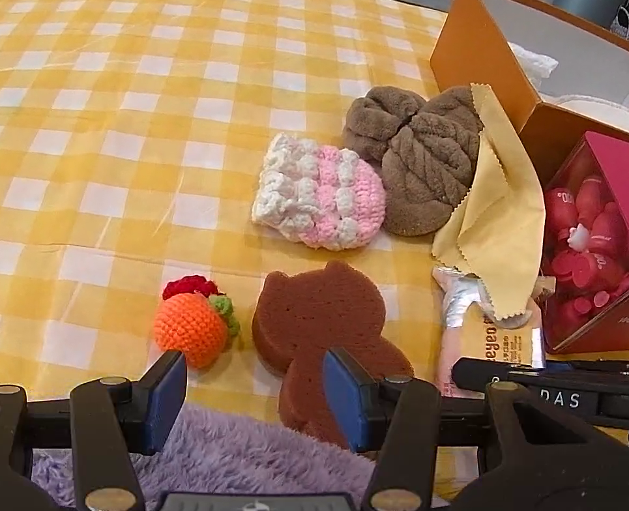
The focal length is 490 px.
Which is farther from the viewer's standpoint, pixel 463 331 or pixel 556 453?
pixel 463 331

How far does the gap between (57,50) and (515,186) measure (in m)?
0.440

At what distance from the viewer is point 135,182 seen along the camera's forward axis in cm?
33.5

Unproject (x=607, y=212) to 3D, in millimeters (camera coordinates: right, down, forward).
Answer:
(210, -29, 300)

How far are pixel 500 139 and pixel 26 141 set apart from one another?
37.2 centimetres

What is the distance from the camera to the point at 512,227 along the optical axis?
0.345 meters

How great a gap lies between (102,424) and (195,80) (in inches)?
15.32

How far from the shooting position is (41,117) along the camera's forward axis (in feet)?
1.155

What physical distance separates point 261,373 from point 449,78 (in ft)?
1.145

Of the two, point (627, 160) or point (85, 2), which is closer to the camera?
point (627, 160)

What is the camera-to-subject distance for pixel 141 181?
337mm

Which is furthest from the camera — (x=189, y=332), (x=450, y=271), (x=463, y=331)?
(x=450, y=271)

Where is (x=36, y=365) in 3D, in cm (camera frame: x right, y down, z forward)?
(-16.2, 6.7, 24.8)

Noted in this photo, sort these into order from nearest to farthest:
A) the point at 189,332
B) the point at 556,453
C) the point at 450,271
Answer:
1. the point at 556,453
2. the point at 189,332
3. the point at 450,271

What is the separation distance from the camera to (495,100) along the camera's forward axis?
1.074 feet

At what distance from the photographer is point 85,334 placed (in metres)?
0.267

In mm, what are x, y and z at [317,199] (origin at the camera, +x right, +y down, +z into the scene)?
(2, -38, 326)

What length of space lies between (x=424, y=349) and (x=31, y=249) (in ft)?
0.892

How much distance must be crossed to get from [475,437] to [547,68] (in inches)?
19.06

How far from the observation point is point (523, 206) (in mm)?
343

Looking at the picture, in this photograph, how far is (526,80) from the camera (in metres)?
0.323

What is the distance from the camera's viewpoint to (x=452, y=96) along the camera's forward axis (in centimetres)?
37.0

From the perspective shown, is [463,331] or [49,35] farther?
[49,35]
